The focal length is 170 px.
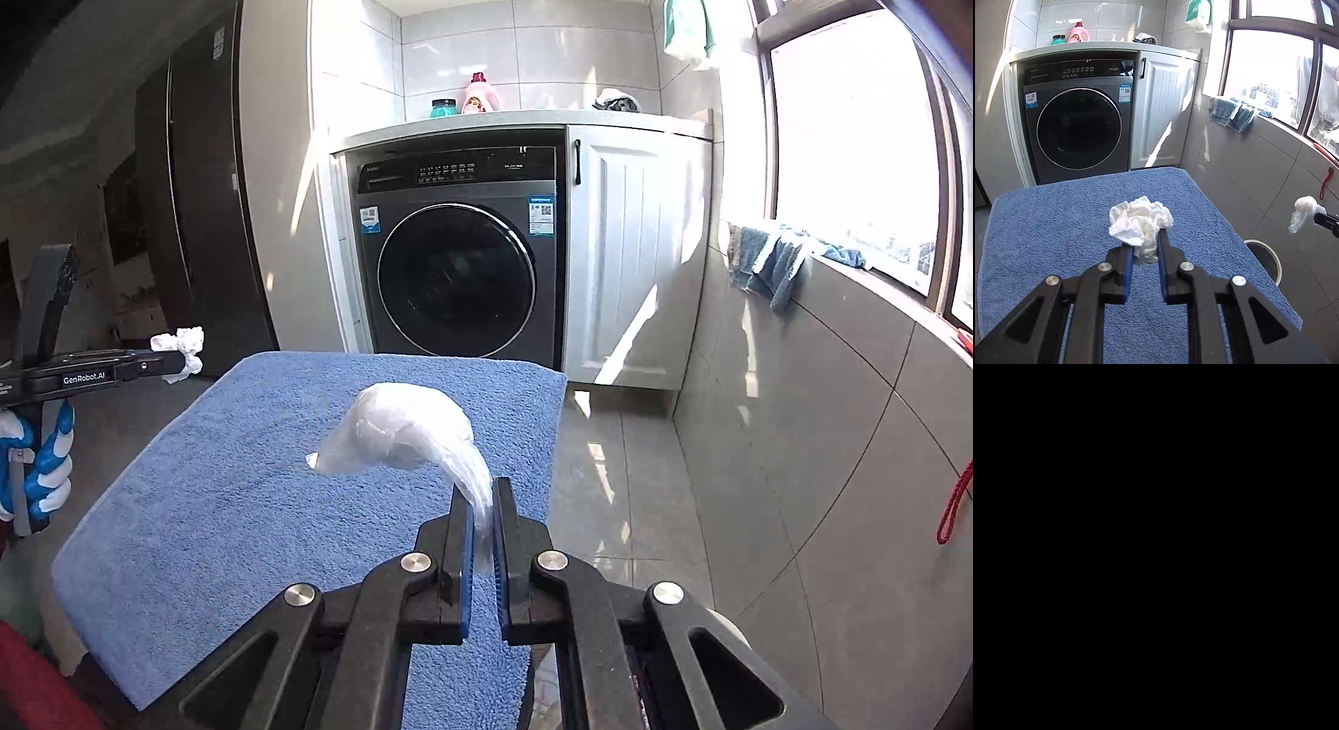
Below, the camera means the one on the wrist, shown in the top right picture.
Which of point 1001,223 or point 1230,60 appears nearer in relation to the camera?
point 1001,223

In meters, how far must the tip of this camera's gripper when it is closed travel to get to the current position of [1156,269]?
0.191

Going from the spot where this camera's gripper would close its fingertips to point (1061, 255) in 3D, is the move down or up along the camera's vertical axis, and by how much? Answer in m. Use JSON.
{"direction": "down", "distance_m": 0.097}

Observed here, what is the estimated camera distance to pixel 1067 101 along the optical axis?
0.719 meters

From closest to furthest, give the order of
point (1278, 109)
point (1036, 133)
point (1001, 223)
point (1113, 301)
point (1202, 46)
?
point (1113, 301), point (1001, 223), point (1278, 109), point (1036, 133), point (1202, 46)

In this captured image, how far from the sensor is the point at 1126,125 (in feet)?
3.153

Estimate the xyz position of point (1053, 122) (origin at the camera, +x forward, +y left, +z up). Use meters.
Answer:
(0.747, 0.535, 0.320)

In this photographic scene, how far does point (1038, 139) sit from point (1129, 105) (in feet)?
1.788

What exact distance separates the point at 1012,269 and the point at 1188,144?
121.0cm

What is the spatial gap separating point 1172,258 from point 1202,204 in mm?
372

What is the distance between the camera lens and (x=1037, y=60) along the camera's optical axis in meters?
0.541

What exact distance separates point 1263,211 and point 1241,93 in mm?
700

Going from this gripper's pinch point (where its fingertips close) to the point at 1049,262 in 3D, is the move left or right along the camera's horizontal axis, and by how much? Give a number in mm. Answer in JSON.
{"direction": "left", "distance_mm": 186}

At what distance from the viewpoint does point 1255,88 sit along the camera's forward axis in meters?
0.760

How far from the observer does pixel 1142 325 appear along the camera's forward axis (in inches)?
7.60

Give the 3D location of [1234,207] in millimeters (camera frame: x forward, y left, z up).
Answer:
(893, -440, -140)

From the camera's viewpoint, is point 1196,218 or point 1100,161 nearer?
point 1196,218

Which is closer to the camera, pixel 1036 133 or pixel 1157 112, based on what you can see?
pixel 1036 133

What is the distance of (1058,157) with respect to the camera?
87.2cm

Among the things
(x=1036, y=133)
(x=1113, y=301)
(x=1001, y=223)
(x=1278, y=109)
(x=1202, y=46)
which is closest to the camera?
(x=1113, y=301)

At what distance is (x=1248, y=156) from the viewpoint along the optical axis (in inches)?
30.02

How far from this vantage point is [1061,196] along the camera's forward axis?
1.265 ft

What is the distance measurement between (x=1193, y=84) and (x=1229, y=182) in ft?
2.210

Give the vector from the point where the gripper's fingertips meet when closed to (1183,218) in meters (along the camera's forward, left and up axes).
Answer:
(0.263, -0.072, -0.044)

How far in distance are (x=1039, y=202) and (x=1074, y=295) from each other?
0.394 m

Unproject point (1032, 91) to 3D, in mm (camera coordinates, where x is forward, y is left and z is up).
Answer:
(609, 617, 473)

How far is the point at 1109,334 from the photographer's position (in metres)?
0.171
